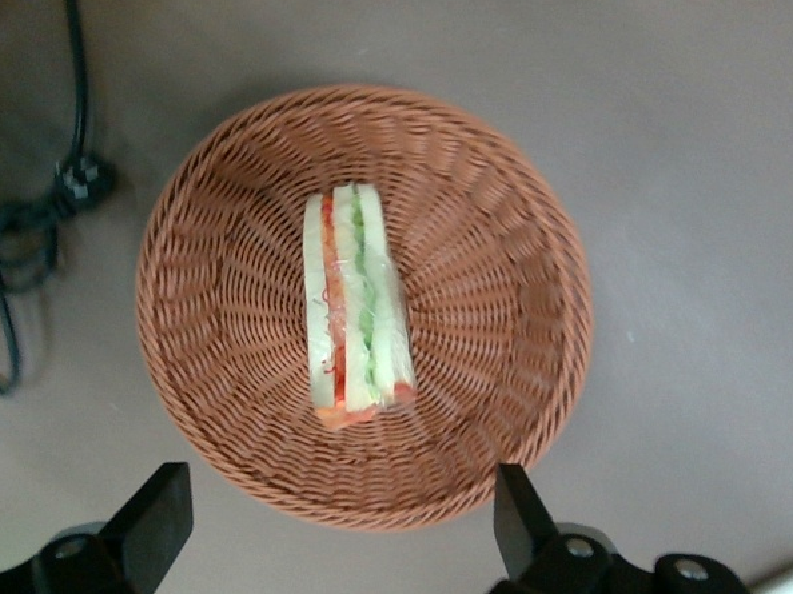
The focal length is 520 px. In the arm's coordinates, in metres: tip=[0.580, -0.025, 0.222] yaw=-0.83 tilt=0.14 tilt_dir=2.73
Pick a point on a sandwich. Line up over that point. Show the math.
Sandwich: pixel (355, 305)
Spot straight below the gripper: (387, 360)
Offset right in the picture ≈ -0.020 m
Offset up in the picture ≈ 0.024 m
Picture right, in the arm's axes = (cos(yaw), sin(yaw)) = (cos(-0.83), sin(-0.83)) = (0.675, -0.738)
Picture up, in the arm's axes = (-sin(yaw), cos(yaw)) = (0.738, 0.675)
Move = offset right × picture right + offset up × picture up = -0.020 × (0.675, -0.738) + 0.024 × (0.738, 0.675) = (0.004, 0.031) m
Target = tip + move = (0.580, -0.025) + (0.004, 0.031) = (0.584, 0.006) m
Distance to move = √(0.004² + 0.031²) = 0.031 m
Lined up before moving (within 0.02 m)? 0.031 ≥ 0.02, so no
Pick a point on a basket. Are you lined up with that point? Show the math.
Basket: pixel (501, 244)
Spot straight below the gripper: (387, 360)
Offset right in the picture ≈ 0.064 m
Offset up in the picture ≈ 0.048 m
Picture right, in the arm's axes = (cos(yaw), sin(yaw)) = (cos(-0.83), sin(-0.83)) = (0.675, -0.738)
Picture up, in the arm's axes = (-sin(yaw), cos(yaw)) = (0.738, 0.675)
Move = offset right × picture right + offset up × picture up = 0.064 × (0.675, -0.738) + 0.048 × (0.738, 0.675) = (0.079, -0.015) m
Target = tip + move = (0.580, -0.025) + (0.079, -0.015) = (0.659, -0.040) m
Distance to move = √(0.079² + (-0.015)²) = 0.080 m
Lined up (within 0.02 m)? 0.080 ≥ 0.02, so no
